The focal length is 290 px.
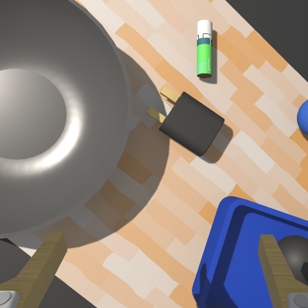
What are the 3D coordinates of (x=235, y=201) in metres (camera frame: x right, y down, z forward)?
(0.069, 0.040, 0.239)

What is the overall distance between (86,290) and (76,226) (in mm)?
54

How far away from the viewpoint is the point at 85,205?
25.8cm

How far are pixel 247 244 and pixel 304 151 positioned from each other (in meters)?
0.11

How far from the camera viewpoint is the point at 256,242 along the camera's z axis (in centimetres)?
26.3

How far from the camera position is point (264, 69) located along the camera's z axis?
0.907ft

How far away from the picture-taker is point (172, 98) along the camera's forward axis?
0.26 metres

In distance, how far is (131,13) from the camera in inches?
10.62

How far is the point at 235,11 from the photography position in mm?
277

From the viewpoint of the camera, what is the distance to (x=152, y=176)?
0.26 m

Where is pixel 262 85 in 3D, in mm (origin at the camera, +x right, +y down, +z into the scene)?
(107, -68, 275)

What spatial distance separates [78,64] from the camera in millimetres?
251

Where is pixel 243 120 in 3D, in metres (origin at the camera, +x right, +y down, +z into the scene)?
(0.086, -0.033, 0.272)

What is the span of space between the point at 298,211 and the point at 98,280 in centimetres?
19.6

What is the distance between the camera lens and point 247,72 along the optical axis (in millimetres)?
275

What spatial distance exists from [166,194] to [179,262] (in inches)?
2.47
